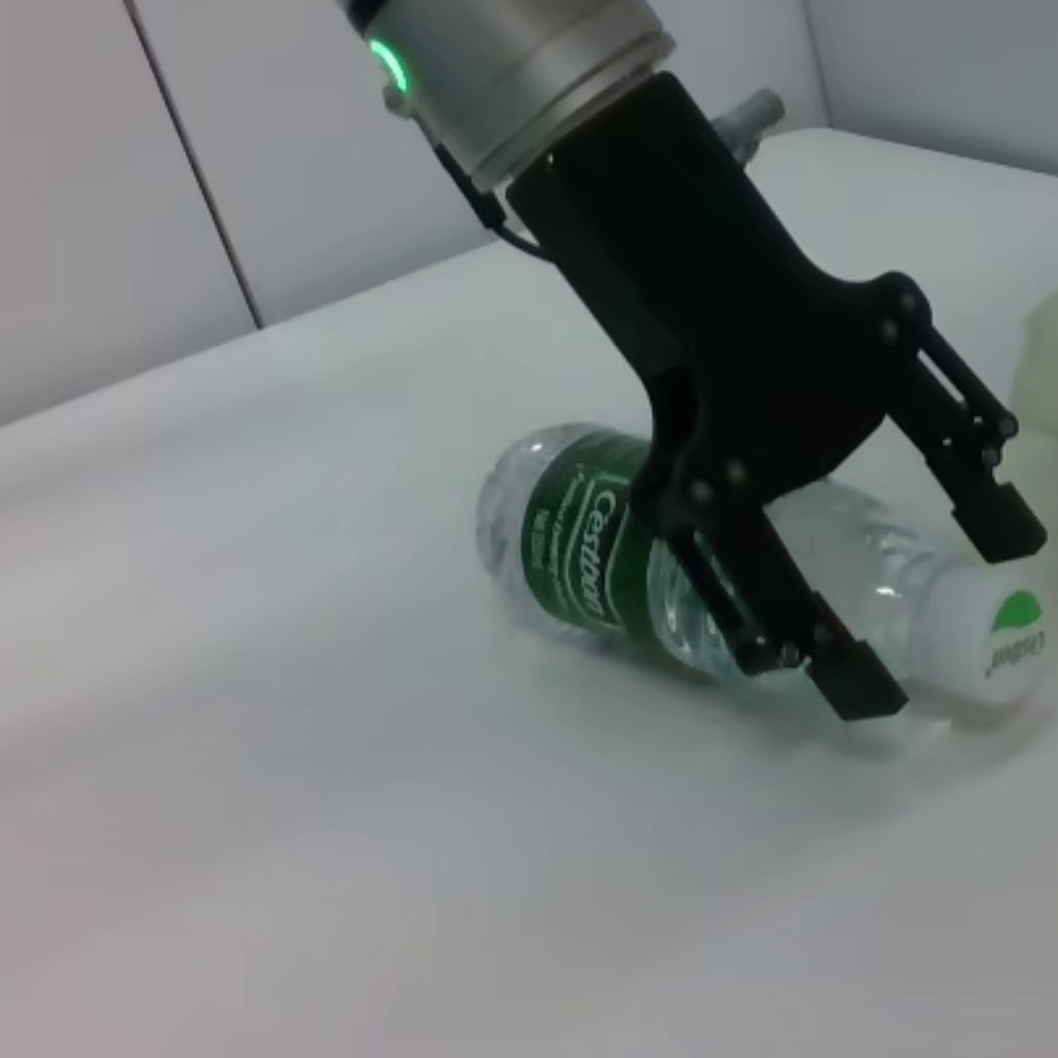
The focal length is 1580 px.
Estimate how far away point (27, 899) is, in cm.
43.5
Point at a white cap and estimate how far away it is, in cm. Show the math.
Pixel: (978, 637)
Edges: (968, 701), (994, 570)
Size in the image = √((994 - 968)² + (701 - 570)²) = 134 px
True size ≈ 3.1 cm
Distance = focal length · true size / size in the image = 1580 · 3.1 / 134 = 36.6 cm
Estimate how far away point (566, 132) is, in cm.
32.8
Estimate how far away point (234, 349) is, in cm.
84.1
